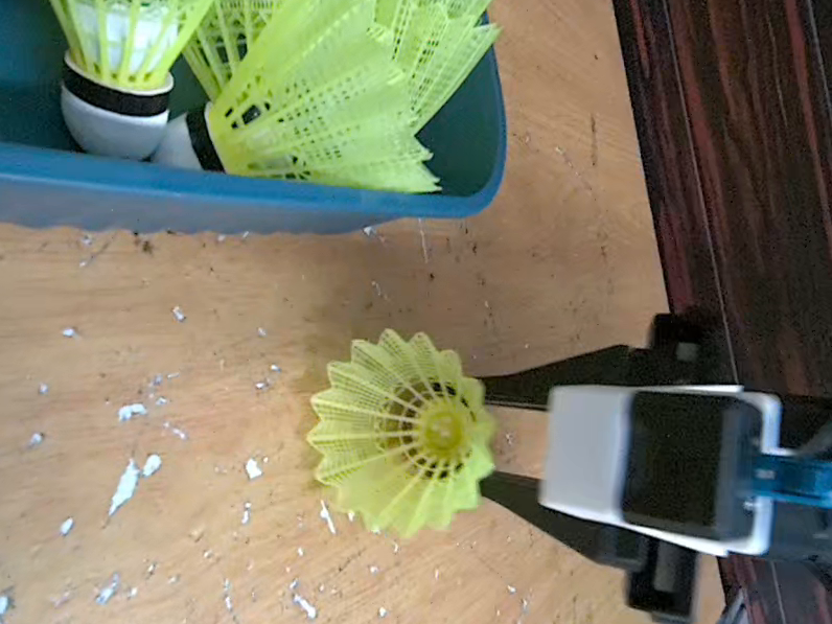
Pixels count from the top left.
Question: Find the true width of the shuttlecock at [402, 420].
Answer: 6.3 cm

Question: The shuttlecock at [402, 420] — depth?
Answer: 25.7 cm

